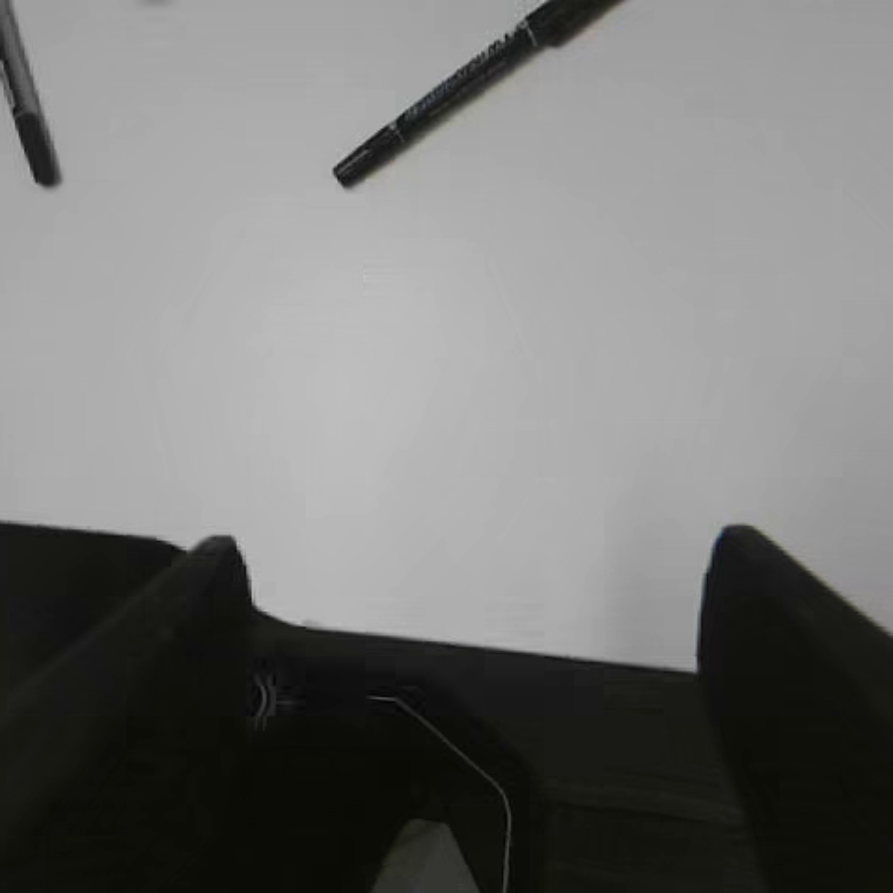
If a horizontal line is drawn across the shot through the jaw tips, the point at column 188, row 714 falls below it.
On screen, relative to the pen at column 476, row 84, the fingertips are lower.
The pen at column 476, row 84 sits 14 in from the camera.
